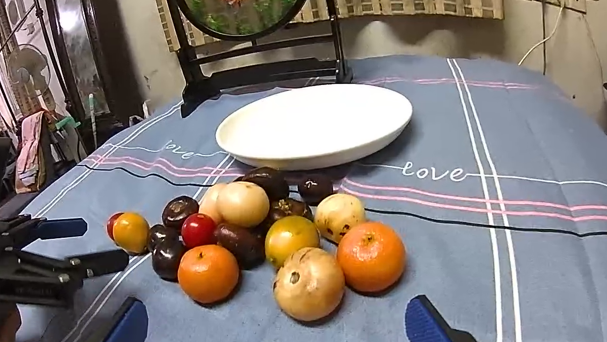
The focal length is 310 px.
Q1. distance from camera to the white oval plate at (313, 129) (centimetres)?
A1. 40.7 cm

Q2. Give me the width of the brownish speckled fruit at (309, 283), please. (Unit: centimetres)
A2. 4.4 cm

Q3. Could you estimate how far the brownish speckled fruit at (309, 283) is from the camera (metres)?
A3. 0.175 m

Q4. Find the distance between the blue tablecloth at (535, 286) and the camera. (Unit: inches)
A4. 5.9 in

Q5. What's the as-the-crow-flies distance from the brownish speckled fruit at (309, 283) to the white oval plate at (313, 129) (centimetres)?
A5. 27.8 cm

